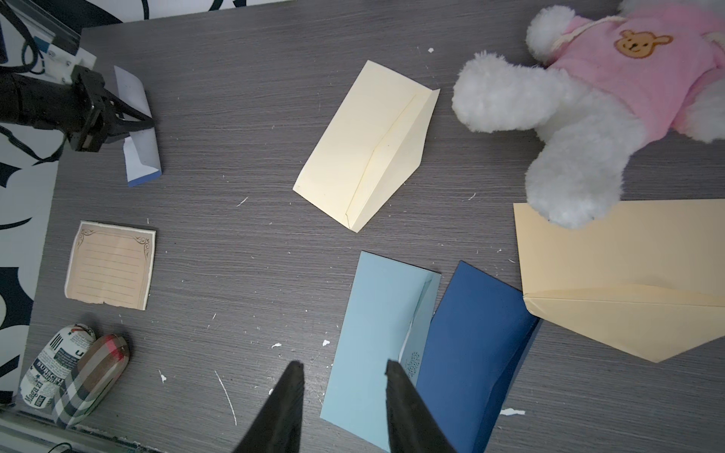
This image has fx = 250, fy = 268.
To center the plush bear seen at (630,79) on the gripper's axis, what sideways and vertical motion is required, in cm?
Aligning the claw with the plush bear seen at (630,79) in the gripper's frame takes 26.0 centimetres right and 9.9 centimetres up.

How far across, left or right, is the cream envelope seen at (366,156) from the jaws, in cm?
Roughly 2.2 centimetres right for the cream envelope seen at (366,156).

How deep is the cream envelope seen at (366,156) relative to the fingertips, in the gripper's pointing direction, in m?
The cream envelope seen at (366,156) is 0.314 metres ahead.

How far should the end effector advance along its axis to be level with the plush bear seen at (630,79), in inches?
8.2 inches ahead.

